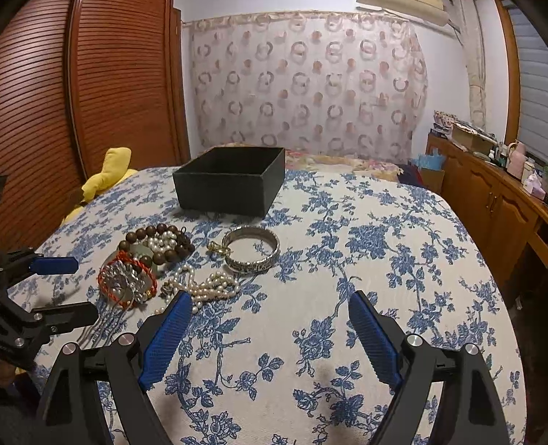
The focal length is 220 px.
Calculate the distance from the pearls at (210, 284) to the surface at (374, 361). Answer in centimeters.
14.7 cm
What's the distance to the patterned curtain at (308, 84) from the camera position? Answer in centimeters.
177.8 cm
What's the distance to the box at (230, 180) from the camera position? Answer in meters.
0.260 m
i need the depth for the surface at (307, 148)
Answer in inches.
82.9 in
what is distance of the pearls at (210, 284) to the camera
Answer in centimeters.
18.3 cm
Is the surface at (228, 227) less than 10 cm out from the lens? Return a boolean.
false
